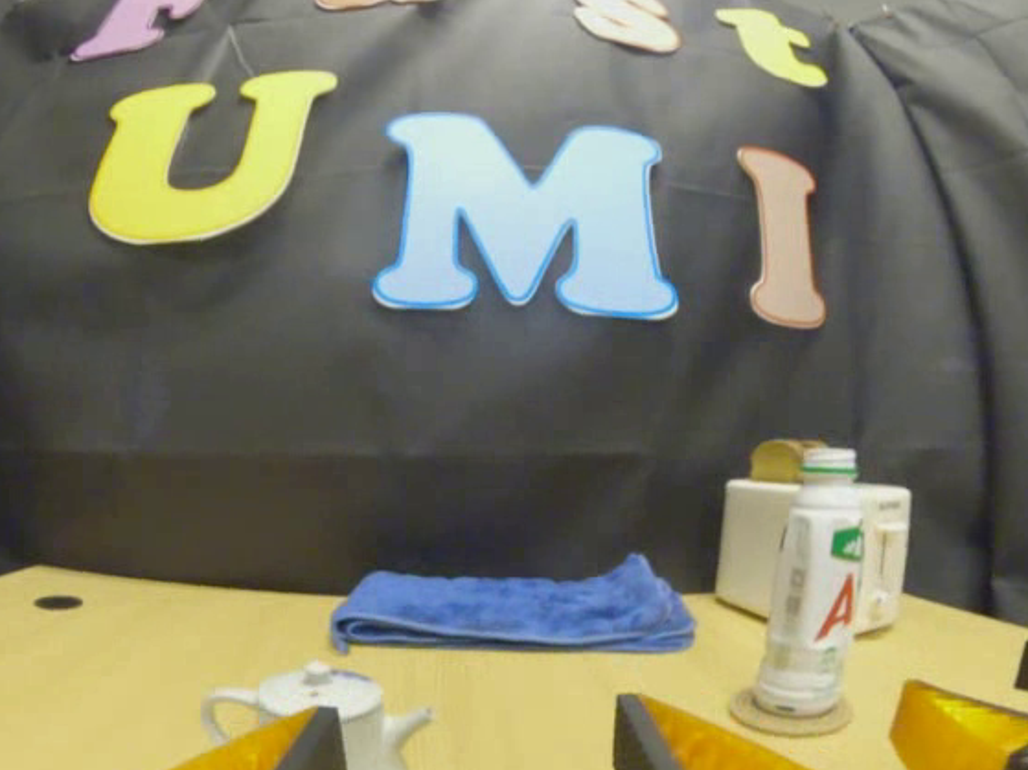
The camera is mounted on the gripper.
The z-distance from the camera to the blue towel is 57 cm.
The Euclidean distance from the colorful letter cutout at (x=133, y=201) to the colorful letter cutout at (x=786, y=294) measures 95 cm.
